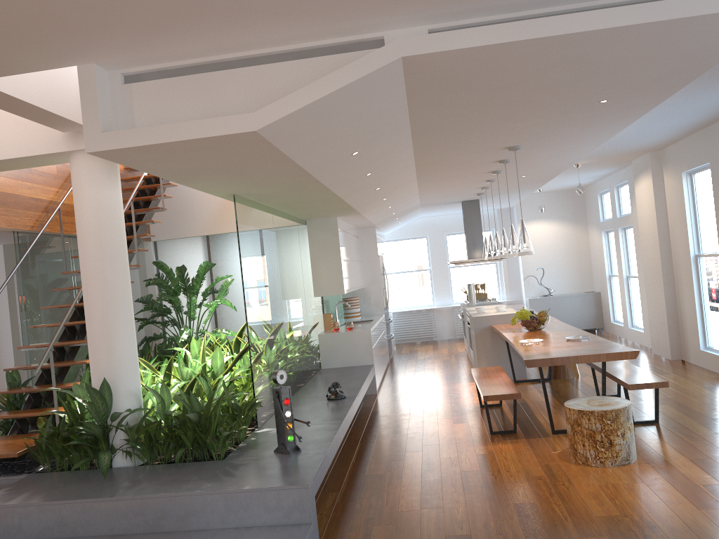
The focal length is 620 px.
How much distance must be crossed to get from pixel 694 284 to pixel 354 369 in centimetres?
417

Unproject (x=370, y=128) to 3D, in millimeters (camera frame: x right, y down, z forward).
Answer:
(69, -897, 3965)

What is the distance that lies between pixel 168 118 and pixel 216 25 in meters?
0.61

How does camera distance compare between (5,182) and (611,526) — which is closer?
(611,526)

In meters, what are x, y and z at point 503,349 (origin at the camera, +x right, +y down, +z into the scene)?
(1.81, 1.02, 7.86)

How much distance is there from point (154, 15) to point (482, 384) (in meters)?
4.28

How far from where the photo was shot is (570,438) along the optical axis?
14.9ft

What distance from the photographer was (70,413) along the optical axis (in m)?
4.45

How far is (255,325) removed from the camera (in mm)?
5196

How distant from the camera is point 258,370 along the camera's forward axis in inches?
202

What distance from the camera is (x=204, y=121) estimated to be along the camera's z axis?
3.05m

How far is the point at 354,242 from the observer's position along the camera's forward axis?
373 inches

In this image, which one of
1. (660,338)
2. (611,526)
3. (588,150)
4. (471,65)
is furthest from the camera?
(660,338)

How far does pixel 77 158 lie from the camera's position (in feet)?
14.2

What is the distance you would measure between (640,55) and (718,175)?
12.9 ft

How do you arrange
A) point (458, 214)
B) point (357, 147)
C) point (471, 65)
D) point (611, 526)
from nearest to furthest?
point (471, 65) → point (611, 526) → point (357, 147) → point (458, 214)

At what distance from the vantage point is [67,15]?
8.39 ft

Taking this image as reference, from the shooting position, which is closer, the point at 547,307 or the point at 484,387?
the point at 484,387

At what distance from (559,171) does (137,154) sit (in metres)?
5.75

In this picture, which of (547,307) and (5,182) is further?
(547,307)

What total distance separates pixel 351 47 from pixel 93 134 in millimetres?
1361

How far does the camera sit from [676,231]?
7765 millimetres

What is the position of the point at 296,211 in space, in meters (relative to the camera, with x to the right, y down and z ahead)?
(-0.68, -0.63, 6.78)
